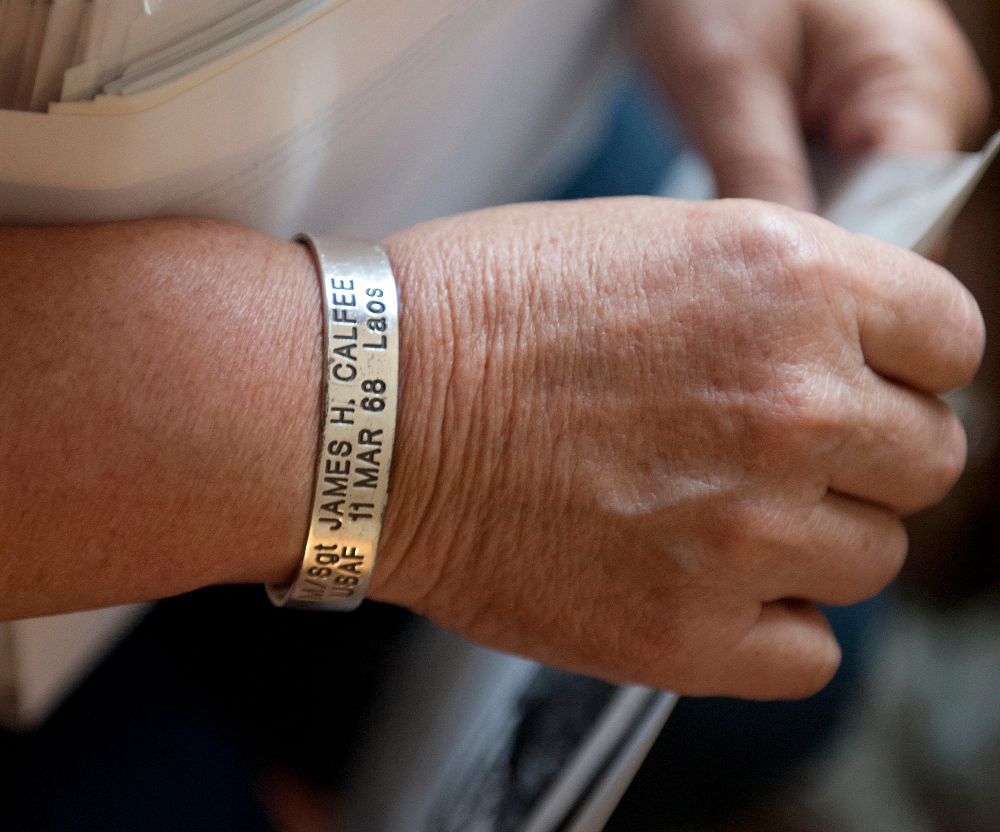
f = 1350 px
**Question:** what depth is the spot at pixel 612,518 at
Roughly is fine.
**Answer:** 10 in or so.

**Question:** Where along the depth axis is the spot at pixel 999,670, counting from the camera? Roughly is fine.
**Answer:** 13 in, roughly.

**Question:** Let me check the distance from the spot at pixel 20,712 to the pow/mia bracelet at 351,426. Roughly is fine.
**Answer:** About 4 in.

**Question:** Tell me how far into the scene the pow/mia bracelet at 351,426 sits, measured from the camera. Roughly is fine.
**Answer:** The camera is 9 in from the pow/mia bracelet at 351,426.

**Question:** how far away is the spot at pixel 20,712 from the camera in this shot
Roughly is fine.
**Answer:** Its depth is about 11 in.

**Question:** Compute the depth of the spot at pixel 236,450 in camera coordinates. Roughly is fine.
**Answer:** It's about 9 in away.

